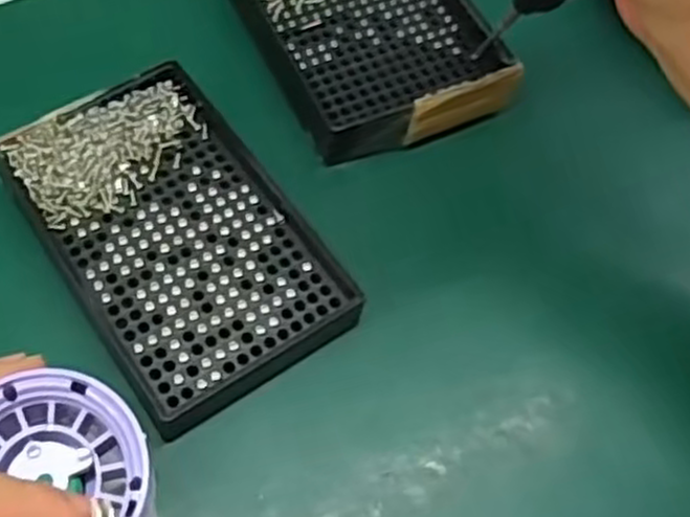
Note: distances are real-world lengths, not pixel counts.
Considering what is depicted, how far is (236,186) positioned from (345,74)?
2.95 inches

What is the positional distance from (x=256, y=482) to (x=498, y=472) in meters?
0.087

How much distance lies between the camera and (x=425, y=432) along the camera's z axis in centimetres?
30.7

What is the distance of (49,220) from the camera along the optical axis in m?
0.303

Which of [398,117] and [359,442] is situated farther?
[398,117]

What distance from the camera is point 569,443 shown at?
31.9cm

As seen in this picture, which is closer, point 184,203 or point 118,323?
point 118,323

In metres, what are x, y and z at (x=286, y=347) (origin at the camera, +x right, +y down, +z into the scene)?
(-0.022, 0.033, 0.300)

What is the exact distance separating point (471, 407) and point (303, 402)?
0.204 ft

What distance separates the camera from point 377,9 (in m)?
0.382

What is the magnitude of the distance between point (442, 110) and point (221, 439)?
0.538ft

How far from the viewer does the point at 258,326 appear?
0.301m

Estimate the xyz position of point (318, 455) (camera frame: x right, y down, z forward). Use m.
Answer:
(-0.010, 0.070, 0.294)

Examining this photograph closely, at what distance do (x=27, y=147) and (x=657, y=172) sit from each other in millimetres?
257

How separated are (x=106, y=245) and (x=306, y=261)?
78 mm

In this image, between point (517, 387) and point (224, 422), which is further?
point (517, 387)

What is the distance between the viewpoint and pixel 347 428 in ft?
0.986

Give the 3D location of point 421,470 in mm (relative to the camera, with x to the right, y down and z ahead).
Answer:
(25, 75, 301)

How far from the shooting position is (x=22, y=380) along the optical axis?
0.764ft

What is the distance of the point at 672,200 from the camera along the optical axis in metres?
0.364

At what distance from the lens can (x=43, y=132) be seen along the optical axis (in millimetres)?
315
